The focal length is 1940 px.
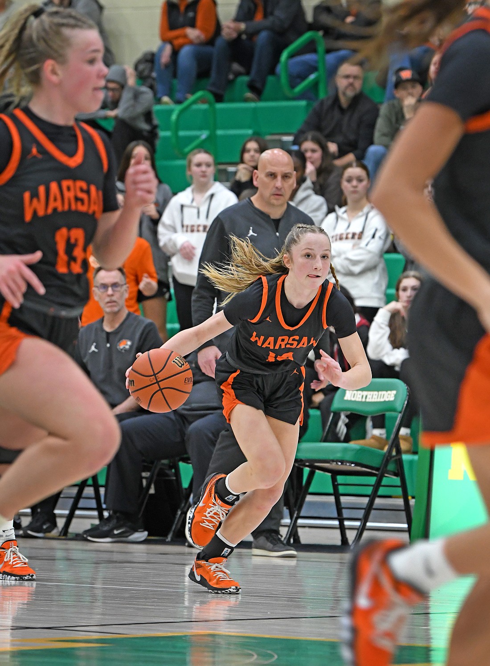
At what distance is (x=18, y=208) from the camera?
6504mm

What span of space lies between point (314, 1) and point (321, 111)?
22.6ft

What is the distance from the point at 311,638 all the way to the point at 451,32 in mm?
3412

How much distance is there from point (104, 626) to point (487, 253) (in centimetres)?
400

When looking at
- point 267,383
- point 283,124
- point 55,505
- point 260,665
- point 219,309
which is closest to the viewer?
point 260,665

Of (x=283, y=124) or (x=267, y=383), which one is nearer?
(x=267, y=383)

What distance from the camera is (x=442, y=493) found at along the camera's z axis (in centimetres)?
1336

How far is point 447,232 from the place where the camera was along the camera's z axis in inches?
174

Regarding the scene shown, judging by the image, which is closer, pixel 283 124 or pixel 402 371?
pixel 402 371

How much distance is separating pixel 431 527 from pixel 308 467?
2.16 meters

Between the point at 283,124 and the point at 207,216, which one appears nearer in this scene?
the point at 207,216

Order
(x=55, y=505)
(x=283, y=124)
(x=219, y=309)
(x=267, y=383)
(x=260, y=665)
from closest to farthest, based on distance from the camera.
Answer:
1. (x=260, y=665)
2. (x=267, y=383)
3. (x=219, y=309)
4. (x=55, y=505)
5. (x=283, y=124)

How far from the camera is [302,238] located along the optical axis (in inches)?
420

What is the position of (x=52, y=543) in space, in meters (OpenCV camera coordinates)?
(-1.58, 1.72, 15.84)

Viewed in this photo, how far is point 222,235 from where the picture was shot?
1391cm

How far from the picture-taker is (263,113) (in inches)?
1033

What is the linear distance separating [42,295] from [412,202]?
2.63 meters

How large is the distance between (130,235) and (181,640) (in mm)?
1567

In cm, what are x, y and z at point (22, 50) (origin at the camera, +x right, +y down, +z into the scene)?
(-80, -101, 692)

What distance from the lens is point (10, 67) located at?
274 inches

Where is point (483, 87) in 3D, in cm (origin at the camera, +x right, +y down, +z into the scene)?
(51, -53, 414)

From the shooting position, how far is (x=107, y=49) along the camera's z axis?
28.7 meters

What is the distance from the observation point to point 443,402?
14.3 feet
